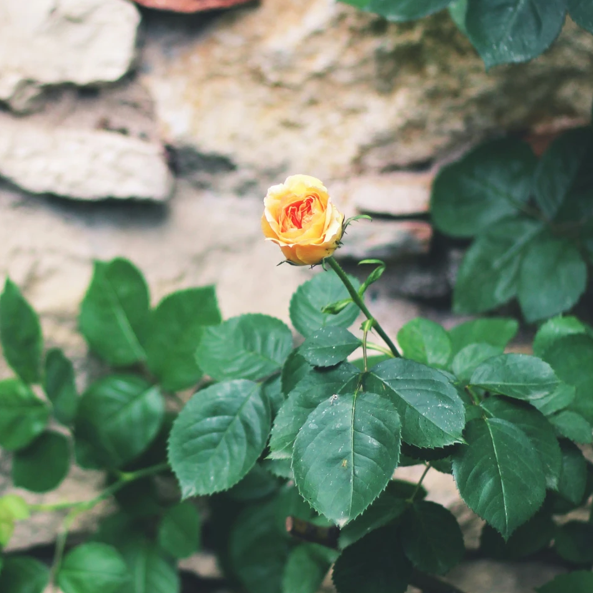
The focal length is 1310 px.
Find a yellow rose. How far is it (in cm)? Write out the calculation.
Pixel: (302, 220)
Opposite edges: (284, 181), (321, 261)
Apparent span = √((321 - 284)² + (261 - 181)²) = 88 px
Physical span ≈ 4.4 cm
Depth = focal length · physical span / apparent span = 1310 · 4.4 / 88 = 65.5 cm
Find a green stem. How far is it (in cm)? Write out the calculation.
Pixel: (362, 303)
Opposite edges: (328, 257), (398, 358)
Apparent span = √((398 - 328)² + (358 - 257)²) = 123 px
Physical span ≈ 6.5 cm
Depth = focal length · physical span / apparent span = 1310 · 6.5 / 123 = 69.2 cm
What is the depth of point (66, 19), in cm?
99.6
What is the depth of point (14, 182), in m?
1.003
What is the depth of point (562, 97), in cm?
101.9
